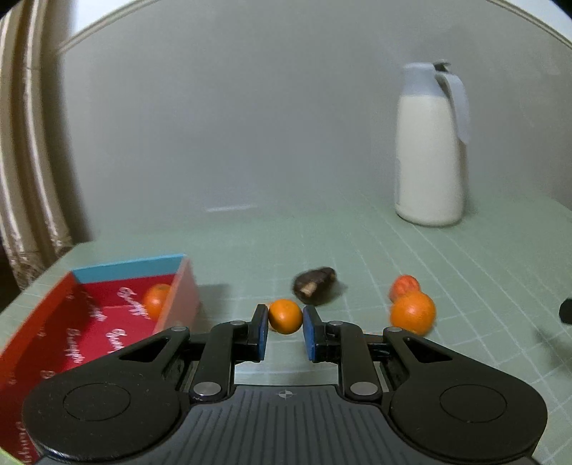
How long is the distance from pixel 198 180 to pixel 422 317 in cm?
46.9

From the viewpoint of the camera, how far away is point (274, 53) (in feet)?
1.312

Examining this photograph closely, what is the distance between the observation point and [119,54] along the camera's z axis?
0.387 m

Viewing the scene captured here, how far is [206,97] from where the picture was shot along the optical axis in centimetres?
43.9

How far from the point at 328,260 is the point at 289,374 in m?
0.180

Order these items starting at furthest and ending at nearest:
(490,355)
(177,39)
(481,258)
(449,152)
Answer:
1. (177,39)
2. (449,152)
3. (481,258)
4. (490,355)

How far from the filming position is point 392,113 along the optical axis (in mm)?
435

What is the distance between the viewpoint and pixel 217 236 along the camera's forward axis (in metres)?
0.450

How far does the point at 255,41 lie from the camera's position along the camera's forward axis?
0.390m

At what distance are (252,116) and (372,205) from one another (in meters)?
0.289

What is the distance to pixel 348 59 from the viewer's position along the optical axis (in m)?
0.397

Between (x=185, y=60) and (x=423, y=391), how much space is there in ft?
1.910

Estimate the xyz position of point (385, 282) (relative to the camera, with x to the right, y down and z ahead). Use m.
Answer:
(0.111, 0.039, 0.282)

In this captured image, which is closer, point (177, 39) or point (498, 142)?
point (177, 39)

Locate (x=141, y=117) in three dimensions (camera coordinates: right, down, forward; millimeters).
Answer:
(-303, -271, 453)

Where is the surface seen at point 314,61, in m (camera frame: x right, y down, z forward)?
(0.052, -0.340, 0.404)

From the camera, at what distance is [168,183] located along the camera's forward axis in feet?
1.684

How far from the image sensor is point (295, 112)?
448mm

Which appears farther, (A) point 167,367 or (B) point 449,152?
(B) point 449,152

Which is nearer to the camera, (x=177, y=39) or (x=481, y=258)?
(x=481, y=258)

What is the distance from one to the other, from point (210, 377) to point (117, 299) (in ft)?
0.907

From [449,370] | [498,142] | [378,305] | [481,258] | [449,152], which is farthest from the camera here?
[498,142]

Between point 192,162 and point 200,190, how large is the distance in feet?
0.201
